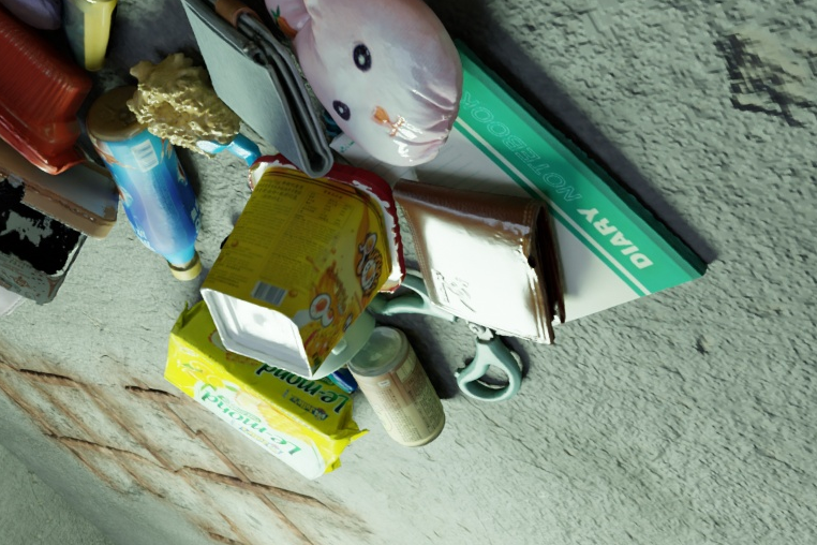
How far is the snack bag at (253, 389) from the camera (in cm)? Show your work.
Edge pixels: (174, 323), (349, 445)
Actual size across the line of sight: about 23.6 cm
Size in the image = sqrt((349 - 174)^2 + (445 - 323)^2) = 213 px
Focal length: about 980 px
Distance = focal length * actual size / size in the image = 980 * 23.6 / 213 = 108.6 cm
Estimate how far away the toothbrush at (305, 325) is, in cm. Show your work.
Edge pixels: (205, 280), (368, 337)
Actual size across the line of sight: about 16.6 cm
Size in the image = sqrt((368 - 205)^2 + (337 - 280)^2) = 173 px
Distance = focal length * actual size / size in the image = 980 * 16.6 / 173 = 94.0 cm
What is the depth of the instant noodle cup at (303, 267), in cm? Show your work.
Edge pixels: (354, 166), (268, 364)
Actual size across the line of sight: about 15.1 cm
Size in the image = sqrt((354 - 268)^2 + (364 - 166)^2) = 216 px
Distance = focal length * actual size / size in the image = 980 * 15.1 / 216 = 68.5 cm
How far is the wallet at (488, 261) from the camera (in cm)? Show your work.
Edge pixels: (397, 182), (551, 343)
Actual size across the line of sight: about 14.9 cm
Size in the image = sqrt((551 - 397)^2 + (343 - 182)^2) = 223 px
Distance = focal length * actual size / size in the image = 980 * 14.9 / 223 = 65.5 cm
